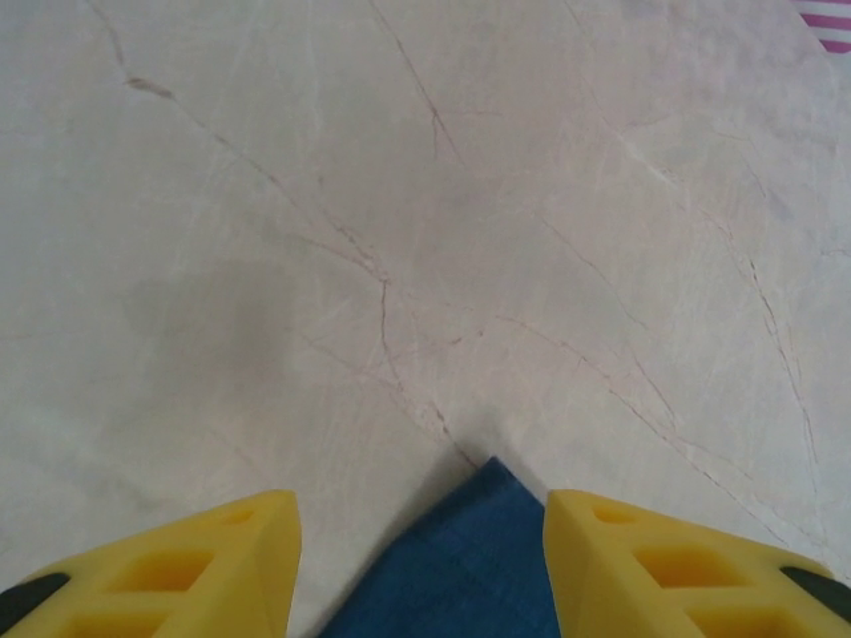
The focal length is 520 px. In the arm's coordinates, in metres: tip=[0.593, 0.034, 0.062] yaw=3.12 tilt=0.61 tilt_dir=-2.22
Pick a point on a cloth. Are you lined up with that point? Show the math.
Cloth: pixel (466, 572)
Where the gripper would land if lowered vertically: (369, 474)
Error right in the image ≈ 0.024 m
Error up in the image ≈ -0.026 m
Image right, in the arm's axes = (cos(yaw), sin(yaw)) = (cos(3.12), sin(3.12)) = (-1.000, 0.022)
Image up, in the arm's axes = (-sin(yaw), cos(yaw)) = (-0.022, -1.000)
Move = error right × image right + error up × image up = 0.024 × (-1.000, 0.022) + (-0.026) × (-0.022, -1.000) = (-0.023, 0.027) m
New position = tip + move = (0.593, 0.034) + (-0.023, 0.027) = (0.570, 0.061) m
Length of the move = √((-0.023)² + 0.027²) = 0.035 m
Lined up (within 0.02 m)? 0.035 ≥ 0.02, so no
